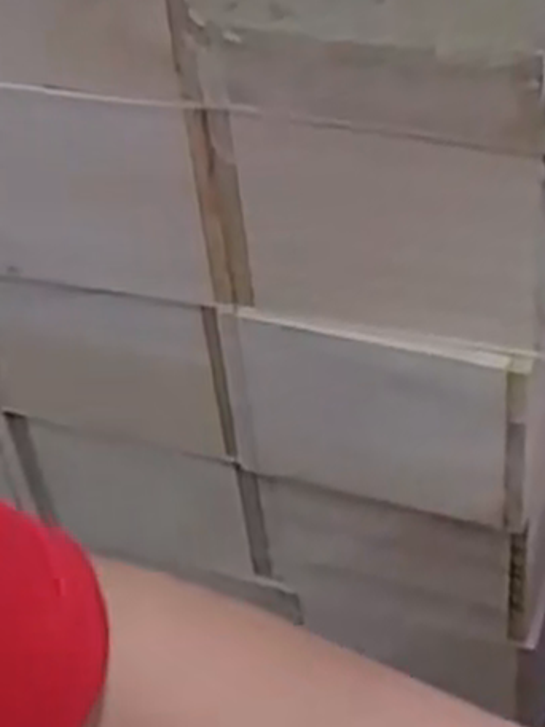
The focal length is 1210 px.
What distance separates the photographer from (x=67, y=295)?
50.5 cm

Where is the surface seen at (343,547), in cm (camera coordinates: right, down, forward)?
(3.3, 8.5, 56.2)

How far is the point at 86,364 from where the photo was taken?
537 millimetres

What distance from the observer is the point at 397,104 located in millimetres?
381

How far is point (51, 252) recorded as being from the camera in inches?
19.28

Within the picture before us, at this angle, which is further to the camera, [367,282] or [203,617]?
[367,282]

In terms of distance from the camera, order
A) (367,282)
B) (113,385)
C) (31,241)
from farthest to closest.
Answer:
(113,385), (31,241), (367,282)

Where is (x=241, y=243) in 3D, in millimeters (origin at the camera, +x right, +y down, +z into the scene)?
(-11, -45, 446)

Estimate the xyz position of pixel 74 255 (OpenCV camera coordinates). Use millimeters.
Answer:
(-78, -43, 486)

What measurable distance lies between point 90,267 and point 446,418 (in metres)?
0.153

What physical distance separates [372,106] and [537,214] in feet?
0.224

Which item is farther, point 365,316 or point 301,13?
point 365,316

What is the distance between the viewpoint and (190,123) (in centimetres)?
42.0

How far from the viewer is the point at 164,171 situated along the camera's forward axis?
43.1 centimetres

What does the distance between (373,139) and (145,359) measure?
169 millimetres

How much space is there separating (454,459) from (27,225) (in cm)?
19.2

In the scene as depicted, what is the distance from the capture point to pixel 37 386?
1.835 ft

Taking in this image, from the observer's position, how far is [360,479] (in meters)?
0.516

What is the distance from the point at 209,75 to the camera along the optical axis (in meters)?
0.401

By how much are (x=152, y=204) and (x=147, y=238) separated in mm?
18

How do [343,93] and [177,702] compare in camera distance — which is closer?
[177,702]

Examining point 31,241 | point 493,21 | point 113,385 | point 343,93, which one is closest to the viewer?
point 493,21

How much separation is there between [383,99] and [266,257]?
88 mm
